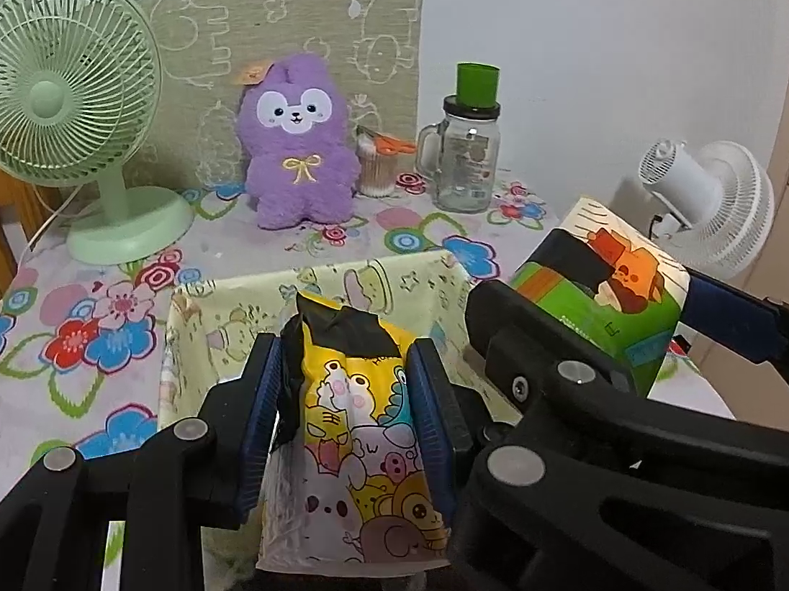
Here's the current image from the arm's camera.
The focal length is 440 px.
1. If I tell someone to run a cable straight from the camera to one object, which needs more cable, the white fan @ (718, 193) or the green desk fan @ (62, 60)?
The white fan.
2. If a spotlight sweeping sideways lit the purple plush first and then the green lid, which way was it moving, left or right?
Right.
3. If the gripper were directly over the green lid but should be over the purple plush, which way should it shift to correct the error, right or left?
Left.
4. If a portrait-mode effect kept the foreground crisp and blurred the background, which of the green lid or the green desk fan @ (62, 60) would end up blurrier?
The green lid.
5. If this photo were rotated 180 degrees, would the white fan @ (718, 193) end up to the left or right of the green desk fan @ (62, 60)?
Left.
